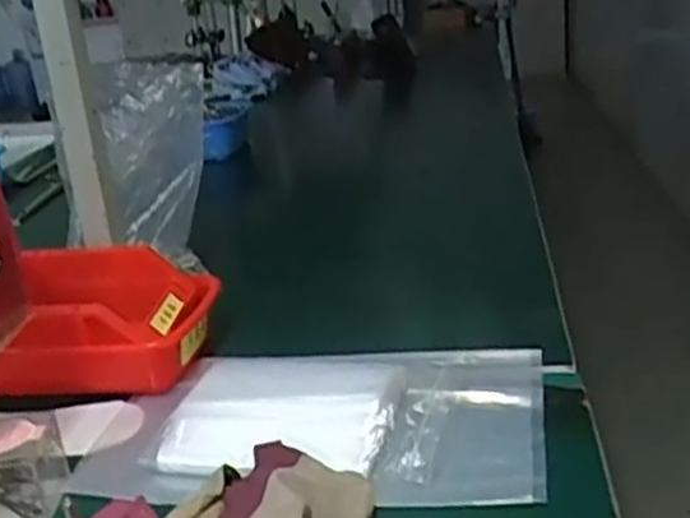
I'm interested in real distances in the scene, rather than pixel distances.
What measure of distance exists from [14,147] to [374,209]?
611 mm

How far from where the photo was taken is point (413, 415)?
63.0cm

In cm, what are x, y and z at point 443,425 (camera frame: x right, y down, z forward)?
(6.7, 11.3, 57.9)

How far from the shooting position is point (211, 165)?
1.462m

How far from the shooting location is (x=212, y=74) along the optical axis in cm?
201.9

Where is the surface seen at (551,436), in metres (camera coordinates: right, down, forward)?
(0.145, 0.125, 0.595)

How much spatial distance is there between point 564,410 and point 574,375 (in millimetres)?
43

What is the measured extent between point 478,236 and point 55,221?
1.972 feet

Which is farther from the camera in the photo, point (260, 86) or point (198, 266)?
point (260, 86)

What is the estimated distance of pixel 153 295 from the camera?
2.552ft

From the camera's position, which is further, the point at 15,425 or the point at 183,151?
the point at 183,151

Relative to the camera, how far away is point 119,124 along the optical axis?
871 mm

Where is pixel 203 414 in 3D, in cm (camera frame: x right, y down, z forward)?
(-9.9, 10.9, 60.5)

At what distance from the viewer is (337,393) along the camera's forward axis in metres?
0.603

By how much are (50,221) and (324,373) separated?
741mm

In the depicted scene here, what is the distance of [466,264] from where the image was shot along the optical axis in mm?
1278

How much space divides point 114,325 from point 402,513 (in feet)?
0.916

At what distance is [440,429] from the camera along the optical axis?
577 millimetres

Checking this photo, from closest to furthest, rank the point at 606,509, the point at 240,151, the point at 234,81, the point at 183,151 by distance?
the point at 606,509, the point at 183,151, the point at 240,151, the point at 234,81

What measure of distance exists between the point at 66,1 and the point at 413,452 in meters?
0.501

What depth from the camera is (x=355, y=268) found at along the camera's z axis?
4.503ft

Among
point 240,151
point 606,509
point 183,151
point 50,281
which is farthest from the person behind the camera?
point 240,151

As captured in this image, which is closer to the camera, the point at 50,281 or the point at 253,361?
the point at 253,361
